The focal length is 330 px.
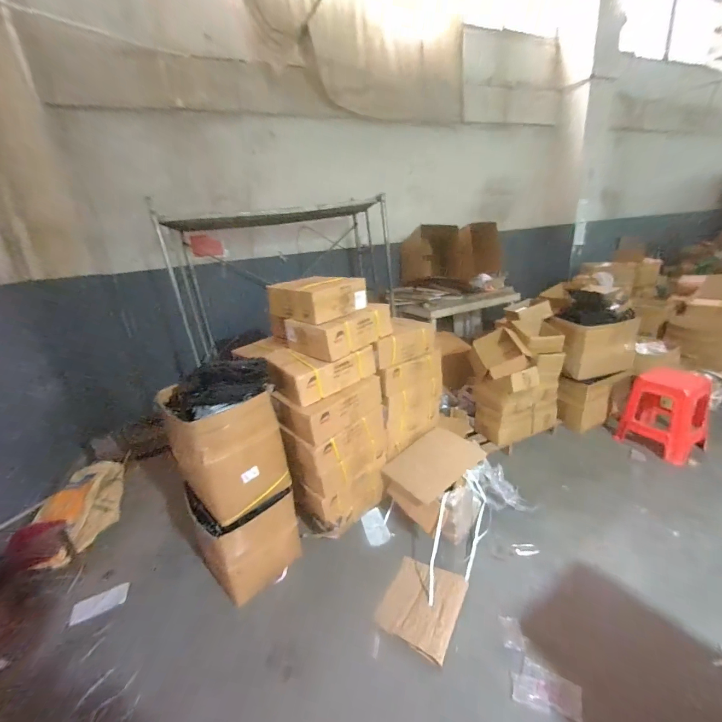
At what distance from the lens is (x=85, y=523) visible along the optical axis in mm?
1891

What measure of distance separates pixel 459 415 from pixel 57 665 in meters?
2.515

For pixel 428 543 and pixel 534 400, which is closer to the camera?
pixel 428 543

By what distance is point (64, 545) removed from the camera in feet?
5.741

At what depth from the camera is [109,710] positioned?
1.209 meters

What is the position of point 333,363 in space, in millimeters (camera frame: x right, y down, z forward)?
(-132, 12, 1566)

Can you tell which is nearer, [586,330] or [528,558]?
[528,558]

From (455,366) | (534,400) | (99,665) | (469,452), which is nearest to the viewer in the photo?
(99,665)

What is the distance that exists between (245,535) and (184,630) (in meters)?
0.447

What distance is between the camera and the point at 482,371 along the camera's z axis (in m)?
2.296

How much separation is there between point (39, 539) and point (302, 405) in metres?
1.628

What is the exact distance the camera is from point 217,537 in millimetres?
1452

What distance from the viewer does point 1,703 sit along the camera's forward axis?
1.242 m

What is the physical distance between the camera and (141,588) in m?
1.648

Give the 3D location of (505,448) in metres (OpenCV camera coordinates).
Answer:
(1.010, 0.613, 2.295)

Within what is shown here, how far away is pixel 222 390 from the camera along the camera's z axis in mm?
1402

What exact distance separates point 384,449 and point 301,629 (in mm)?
953

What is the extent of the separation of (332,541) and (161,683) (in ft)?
2.795

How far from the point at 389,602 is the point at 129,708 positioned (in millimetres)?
1027

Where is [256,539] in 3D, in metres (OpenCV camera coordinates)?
(-0.493, 0.842, 1.554)

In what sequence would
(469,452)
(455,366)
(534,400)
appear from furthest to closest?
(455,366)
(534,400)
(469,452)

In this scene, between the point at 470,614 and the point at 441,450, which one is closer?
the point at 470,614

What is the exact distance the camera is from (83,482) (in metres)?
2.188
